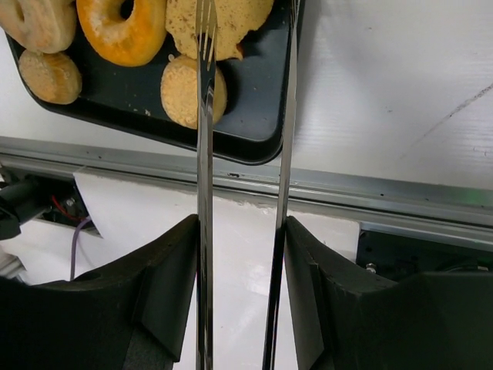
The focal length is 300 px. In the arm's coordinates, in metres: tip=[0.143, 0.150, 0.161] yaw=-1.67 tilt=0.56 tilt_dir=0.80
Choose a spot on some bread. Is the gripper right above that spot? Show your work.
Bread: at (240, 17)
Going straight down, the gripper lands at: (322, 127)
Offset right in the picture ≈ -0.064 m
Offset up in the picture ≈ 0.084 m
Picture right, in the arm's axes = (cos(yaw), sin(yaw)) = (cos(-1.67), sin(-1.67)) = (-0.099, -0.995)
Picture up, in the arm's axes = (-sin(yaw), cos(yaw)) = (0.995, -0.099)
Move = offset right × picture right + offset up × picture up = -0.064 × (-0.099, -0.995) + 0.084 × (0.995, -0.099) = (0.090, 0.055) m
Goal = tip + move = (0.143, 0.150) + (0.090, 0.055) = (0.233, 0.205) m
Distance to move = √(0.090² + 0.055²) = 0.105 m
Lined up (within 0.02 m)? 0.105 ≥ 0.02, so no
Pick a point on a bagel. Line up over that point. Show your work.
Bagel: at (129, 42)
Going straight down, the gripper lands at: (322, 127)
Offset right in the picture ≈ -0.164 m
Offset up in the picture ≈ 0.065 m
Picture right, in the arm's axes = (cos(yaw), sin(yaw)) = (cos(-1.67), sin(-1.67)) = (-0.099, -0.995)
Picture up, in the arm's axes = (-sin(yaw), cos(yaw)) = (0.995, -0.099)
Move = offset right × picture right + offset up × picture up = -0.164 × (-0.099, -0.995) + 0.065 × (0.995, -0.099) = (0.081, 0.157) m
Goal = tip + move = (0.143, 0.150) + (0.081, 0.157) = (0.224, 0.307) m
Distance to move = √(0.081² + 0.157²) = 0.177 m
Lined up to begin with (within 0.02 m)? 0.177 ≥ 0.02, so no
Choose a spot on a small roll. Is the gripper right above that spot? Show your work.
Small roll: at (51, 76)
Going straight down, the gripper lands at: (322, 127)
Offset right in the picture ≈ -0.285 m
Offset up in the picture ≈ 0.027 m
Picture right, in the arm's axes = (cos(yaw), sin(yaw)) = (cos(-1.67), sin(-1.67)) = (-0.099, -0.995)
Picture up, in the arm's axes = (-sin(yaw), cos(yaw)) = (0.995, -0.099)
Move = offset right × picture right + offset up × picture up = -0.285 × (-0.099, -0.995) + 0.027 × (0.995, -0.099) = (0.055, 0.281) m
Goal = tip + move = (0.143, 0.150) + (0.055, 0.281) = (0.198, 0.431) m
Distance to move = √(0.055² + 0.281²) = 0.286 m
Lined up (within 0.02 m)? 0.286 ≥ 0.02, so no
